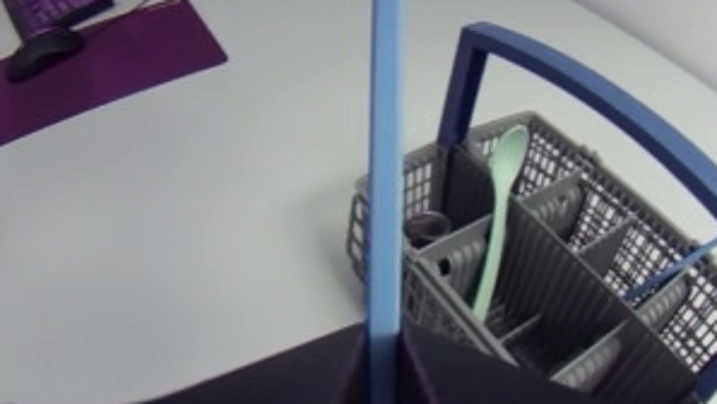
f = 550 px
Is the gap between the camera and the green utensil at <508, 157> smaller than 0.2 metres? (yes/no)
No
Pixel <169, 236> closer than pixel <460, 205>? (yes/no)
No
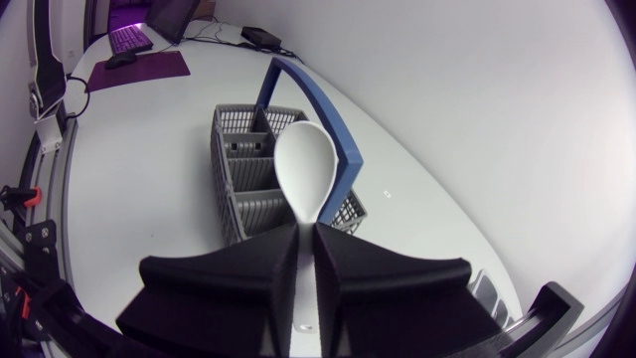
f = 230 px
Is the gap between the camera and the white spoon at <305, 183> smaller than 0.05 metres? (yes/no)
No
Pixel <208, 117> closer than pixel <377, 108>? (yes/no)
Yes
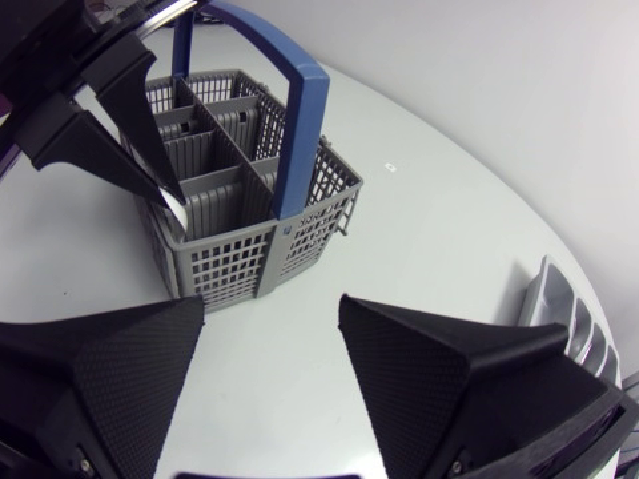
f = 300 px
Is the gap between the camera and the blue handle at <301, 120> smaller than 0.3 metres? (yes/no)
Yes
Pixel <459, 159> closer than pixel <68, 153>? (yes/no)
No
